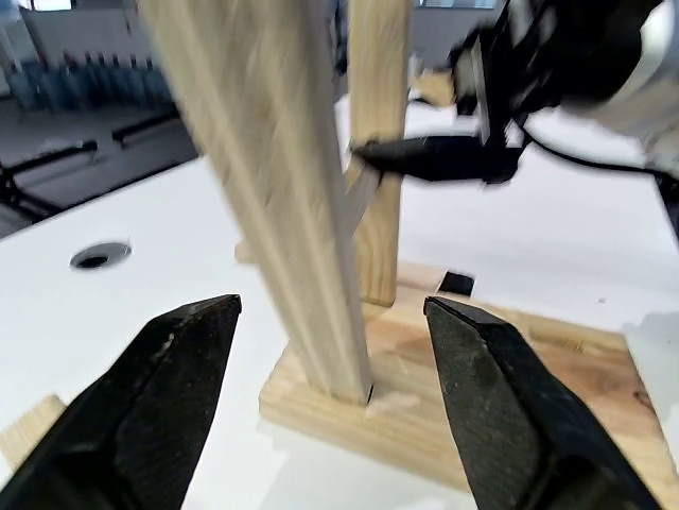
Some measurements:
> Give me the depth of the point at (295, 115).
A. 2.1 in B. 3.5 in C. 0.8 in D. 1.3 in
B.
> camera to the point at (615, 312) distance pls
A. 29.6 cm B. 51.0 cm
A.
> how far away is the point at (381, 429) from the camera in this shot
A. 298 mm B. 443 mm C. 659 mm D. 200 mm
D.
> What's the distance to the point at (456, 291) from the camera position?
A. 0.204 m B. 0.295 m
B.
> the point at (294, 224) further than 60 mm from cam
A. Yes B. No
A.
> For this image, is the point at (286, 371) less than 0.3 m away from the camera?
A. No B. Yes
B.
